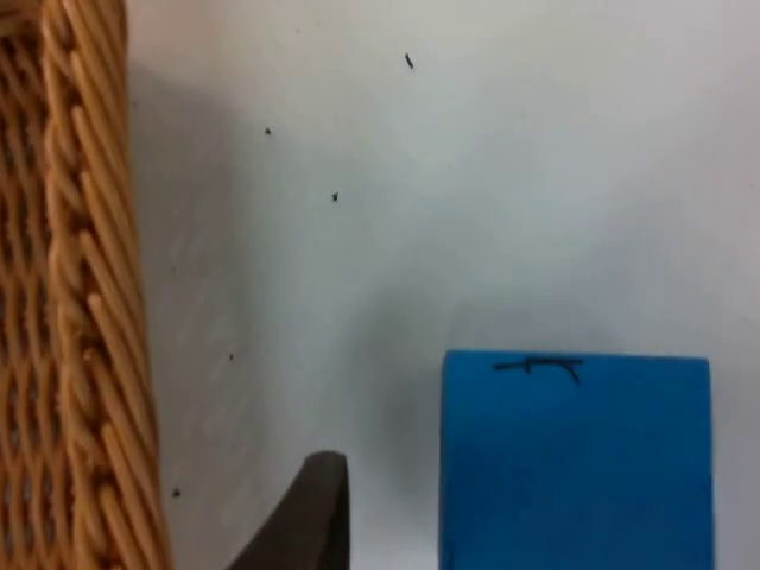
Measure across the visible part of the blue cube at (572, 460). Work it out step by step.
True size ≈ 5.0 cm
Endpoints: (441, 460), (711, 460)
Size in pixels = 711 - 441 = 270 px
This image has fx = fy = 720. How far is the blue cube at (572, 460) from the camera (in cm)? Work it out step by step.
Depth = focal length × true size / size in pixels = 720 × 5.0 / 270 = 13.3 cm
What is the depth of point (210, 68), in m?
0.210
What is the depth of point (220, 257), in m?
0.201
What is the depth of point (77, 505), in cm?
12.9
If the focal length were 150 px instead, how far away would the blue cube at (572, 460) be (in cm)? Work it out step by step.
Depth = focal length × true size / size in pixels = 150 × 5.0 / 270 = 2.8 cm
